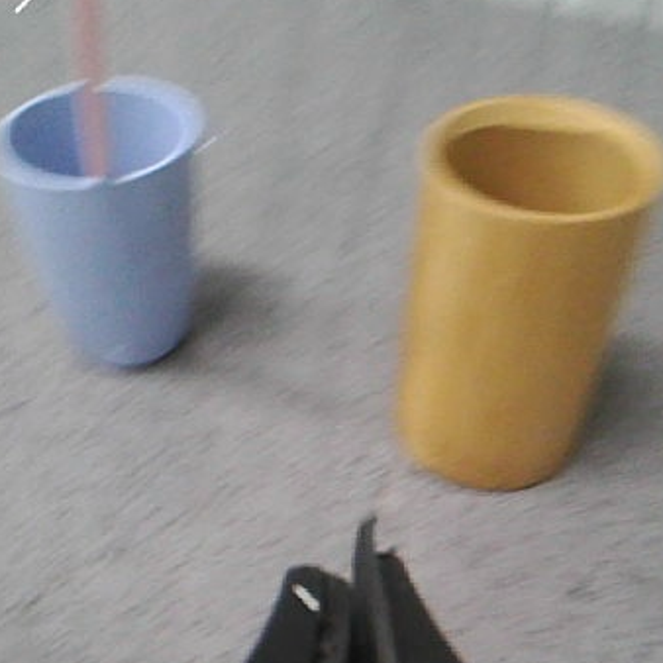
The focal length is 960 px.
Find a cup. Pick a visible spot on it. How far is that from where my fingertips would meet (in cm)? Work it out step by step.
Where the fingertips would meet: pixel (354, 636), depth ≈ 11.7 cm
Cup: pixel (542, 187), depth ≈ 37.4 cm
Ahead = object depth - fingertip depth = 37.4 - 11.7 = 25.7 cm
Right of the fingertips ≈ 7.9 cm
Down from the fingertips ≈ -10.3 cm
Straight-line distance = sqrt(ahead^2 + right^2 + down^2) = sqrt(25.7^2 + 7.9^2 + (-10.3)^2) = 28.8 cm
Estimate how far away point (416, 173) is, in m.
0.56
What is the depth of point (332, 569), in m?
0.36
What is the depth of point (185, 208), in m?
0.40
